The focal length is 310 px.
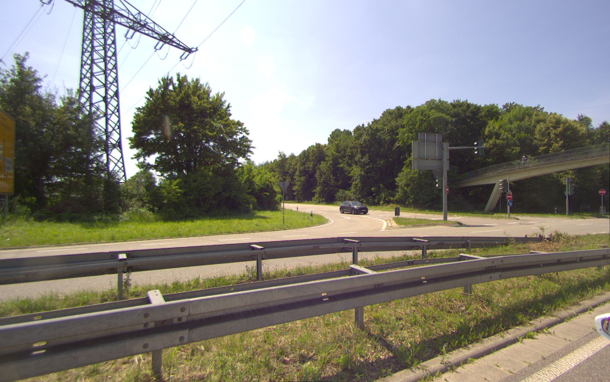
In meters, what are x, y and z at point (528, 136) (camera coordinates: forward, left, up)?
(53.02, -37.41, 9.20)

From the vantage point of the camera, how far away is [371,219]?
86.3 feet

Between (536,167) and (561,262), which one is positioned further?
(536,167)

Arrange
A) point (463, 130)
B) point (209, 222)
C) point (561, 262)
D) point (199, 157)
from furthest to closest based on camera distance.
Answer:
point (463, 130), point (199, 157), point (209, 222), point (561, 262)

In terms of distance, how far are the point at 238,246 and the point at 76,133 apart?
1622cm

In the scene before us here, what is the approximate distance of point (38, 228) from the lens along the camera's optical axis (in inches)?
517

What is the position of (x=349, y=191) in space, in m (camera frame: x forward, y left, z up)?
(77.10, -10.32, 0.37)

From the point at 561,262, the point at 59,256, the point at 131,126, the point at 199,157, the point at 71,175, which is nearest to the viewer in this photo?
the point at 561,262

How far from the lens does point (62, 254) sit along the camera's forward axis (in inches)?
347

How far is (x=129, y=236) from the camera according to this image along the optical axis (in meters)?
13.4

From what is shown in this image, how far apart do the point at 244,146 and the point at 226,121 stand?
2543 millimetres

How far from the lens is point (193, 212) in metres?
21.5

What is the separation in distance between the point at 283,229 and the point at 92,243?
8.69 metres

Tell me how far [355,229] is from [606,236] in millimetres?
9823

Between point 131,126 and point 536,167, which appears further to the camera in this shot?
point 536,167

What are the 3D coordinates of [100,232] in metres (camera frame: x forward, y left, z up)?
(13.26, 8.78, -1.61)

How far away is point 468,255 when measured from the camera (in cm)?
728

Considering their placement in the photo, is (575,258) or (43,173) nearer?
(575,258)

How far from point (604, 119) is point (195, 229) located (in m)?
84.4

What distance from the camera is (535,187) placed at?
153 ft

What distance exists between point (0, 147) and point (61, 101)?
8.25 metres

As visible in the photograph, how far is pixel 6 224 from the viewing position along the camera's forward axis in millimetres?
13116

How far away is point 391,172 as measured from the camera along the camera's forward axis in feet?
223
